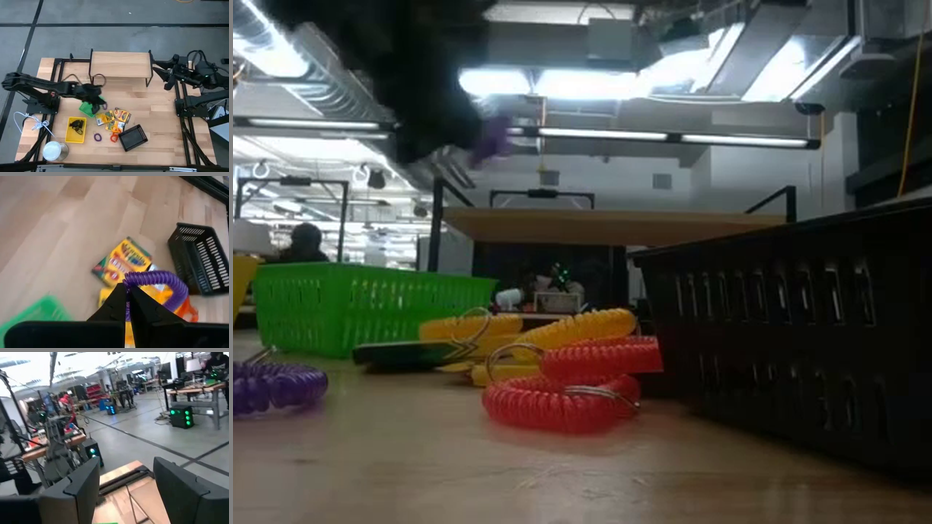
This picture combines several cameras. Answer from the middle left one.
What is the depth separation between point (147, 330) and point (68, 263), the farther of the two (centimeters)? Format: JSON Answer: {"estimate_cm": 21.7}
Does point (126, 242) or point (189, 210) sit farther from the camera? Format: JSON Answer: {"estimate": "point (189, 210)"}
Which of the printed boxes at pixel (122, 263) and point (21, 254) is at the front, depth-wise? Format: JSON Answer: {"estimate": "point (21, 254)"}
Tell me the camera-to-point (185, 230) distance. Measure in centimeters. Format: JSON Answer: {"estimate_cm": 37.7}
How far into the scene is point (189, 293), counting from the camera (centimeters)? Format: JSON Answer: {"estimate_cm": 33.0}
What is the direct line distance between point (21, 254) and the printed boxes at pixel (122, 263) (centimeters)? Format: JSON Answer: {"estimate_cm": 18.1}
